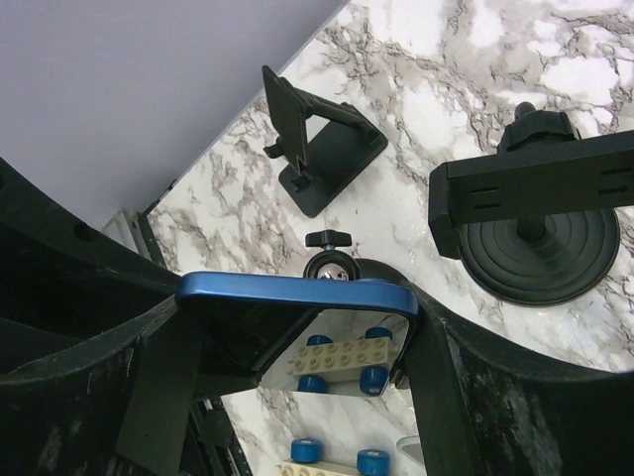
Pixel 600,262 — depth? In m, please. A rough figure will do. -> 0.27 metres
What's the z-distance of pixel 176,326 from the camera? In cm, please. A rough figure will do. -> 11 centimetres
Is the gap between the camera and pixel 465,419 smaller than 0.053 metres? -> no
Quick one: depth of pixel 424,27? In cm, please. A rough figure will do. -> 40 centimetres
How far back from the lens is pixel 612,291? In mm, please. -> 275 millimetres
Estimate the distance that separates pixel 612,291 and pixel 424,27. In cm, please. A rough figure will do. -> 30 centimetres
